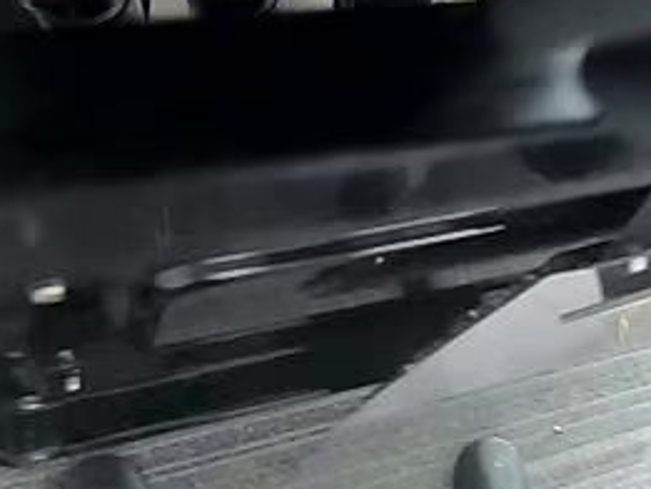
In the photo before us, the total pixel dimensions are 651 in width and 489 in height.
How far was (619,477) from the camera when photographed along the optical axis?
0.73 metres

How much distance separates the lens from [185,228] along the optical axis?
6.2cm

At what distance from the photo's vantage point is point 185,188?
0.185 ft

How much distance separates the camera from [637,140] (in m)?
0.06

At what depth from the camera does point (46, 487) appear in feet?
1.99

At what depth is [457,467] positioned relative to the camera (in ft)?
2.29

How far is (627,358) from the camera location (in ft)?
2.54

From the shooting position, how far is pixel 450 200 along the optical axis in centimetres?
6.7

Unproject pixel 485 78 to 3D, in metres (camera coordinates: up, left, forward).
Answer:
(0.012, -0.012, 0.060)

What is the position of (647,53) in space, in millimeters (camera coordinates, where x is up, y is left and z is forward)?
(14, -23, 56)

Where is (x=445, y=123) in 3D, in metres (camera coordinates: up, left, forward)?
(0.009, -0.009, 0.059)

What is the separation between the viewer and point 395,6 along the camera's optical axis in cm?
6.3
